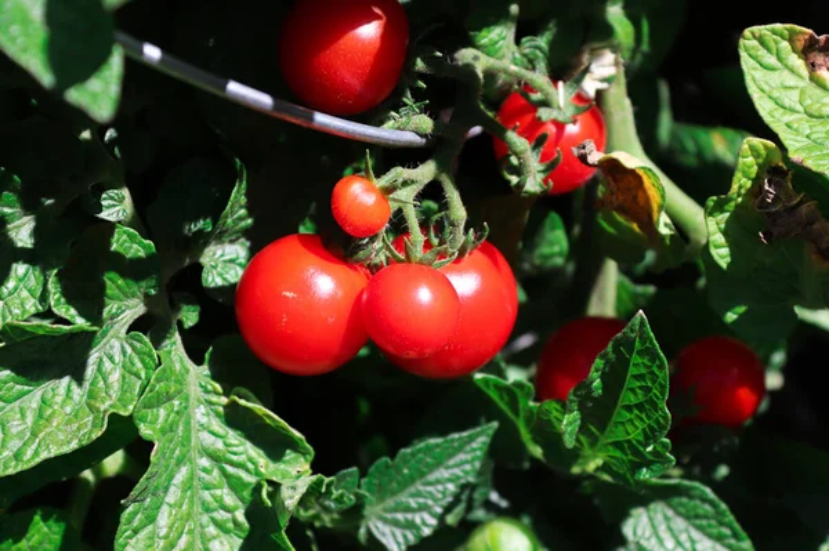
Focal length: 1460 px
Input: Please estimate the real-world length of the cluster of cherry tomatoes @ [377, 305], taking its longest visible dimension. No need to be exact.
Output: 63 millimeters
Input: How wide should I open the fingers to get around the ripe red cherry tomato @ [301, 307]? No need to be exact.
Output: 31 millimeters
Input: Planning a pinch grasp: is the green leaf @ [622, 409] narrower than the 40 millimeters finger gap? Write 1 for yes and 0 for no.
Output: 1
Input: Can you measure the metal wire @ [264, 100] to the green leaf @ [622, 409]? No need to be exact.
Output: 116 millimeters
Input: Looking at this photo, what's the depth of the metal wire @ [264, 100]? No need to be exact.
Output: 307 millimeters
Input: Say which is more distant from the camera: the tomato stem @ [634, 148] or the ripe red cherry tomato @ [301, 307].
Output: the tomato stem
